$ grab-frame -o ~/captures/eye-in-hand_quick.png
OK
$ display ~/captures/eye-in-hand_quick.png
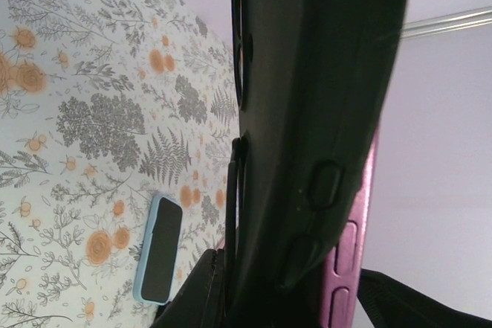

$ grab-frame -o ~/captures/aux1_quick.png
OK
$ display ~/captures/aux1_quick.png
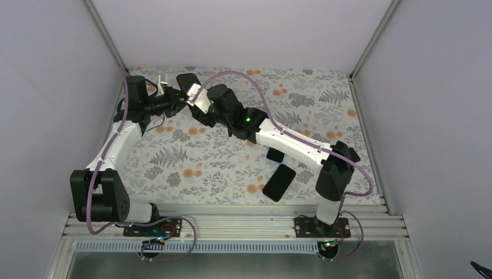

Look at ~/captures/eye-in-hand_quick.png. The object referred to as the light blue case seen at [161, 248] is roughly 15.1 centimeters long.
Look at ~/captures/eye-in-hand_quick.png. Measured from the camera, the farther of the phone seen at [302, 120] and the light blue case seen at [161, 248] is the light blue case.
